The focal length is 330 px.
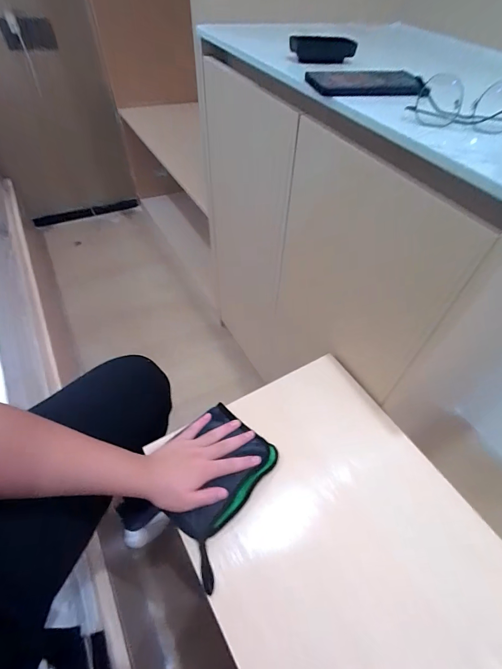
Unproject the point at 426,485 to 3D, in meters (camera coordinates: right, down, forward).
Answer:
(0.286, 0.248, 0.500)

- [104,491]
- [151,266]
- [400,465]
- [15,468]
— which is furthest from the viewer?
[151,266]

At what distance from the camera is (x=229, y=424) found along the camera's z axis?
558mm

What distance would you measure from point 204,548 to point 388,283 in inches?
37.38

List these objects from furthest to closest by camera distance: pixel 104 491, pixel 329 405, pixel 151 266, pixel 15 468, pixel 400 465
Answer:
pixel 151 266, pixel 329 405, pixel 400 465, pixel 104 491, pixel 15 468

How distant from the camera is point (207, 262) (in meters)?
1.540

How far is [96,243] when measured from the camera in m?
1.671

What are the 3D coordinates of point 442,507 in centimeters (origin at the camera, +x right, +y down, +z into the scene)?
(29.9, 27.1, 47.5)

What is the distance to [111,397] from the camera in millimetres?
626

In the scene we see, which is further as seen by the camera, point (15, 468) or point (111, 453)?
point (111, 453)

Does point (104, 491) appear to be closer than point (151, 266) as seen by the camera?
Yes

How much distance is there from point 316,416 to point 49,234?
1.666 meters

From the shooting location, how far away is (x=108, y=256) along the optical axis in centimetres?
164.1

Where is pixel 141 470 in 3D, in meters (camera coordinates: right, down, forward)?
(-0.153, 0.193, 0.456)

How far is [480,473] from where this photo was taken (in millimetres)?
923

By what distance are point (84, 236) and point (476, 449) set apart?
1851 millimetres

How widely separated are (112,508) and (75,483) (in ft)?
1.746

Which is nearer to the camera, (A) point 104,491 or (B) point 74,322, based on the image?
(A) point 104,491

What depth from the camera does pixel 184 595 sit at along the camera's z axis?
785 mm

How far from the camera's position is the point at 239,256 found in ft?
4.631

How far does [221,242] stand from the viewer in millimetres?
1406

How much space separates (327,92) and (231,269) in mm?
994

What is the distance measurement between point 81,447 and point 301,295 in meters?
0.981
